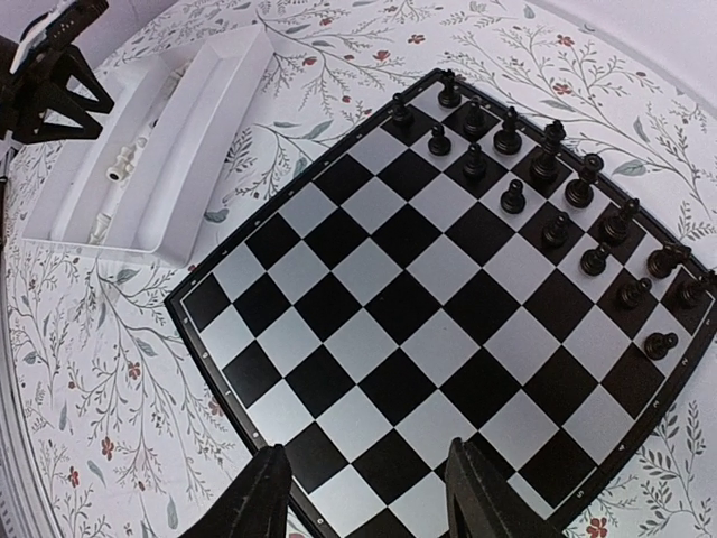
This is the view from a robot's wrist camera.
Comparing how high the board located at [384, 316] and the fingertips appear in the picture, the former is higher.
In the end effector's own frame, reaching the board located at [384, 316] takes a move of 0.013 metres right, 0.030 metres down and 0.120 metres forward.
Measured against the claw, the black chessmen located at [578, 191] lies right.
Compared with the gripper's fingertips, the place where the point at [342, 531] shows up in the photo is lower.
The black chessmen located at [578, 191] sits 0.202 metres from the camera.
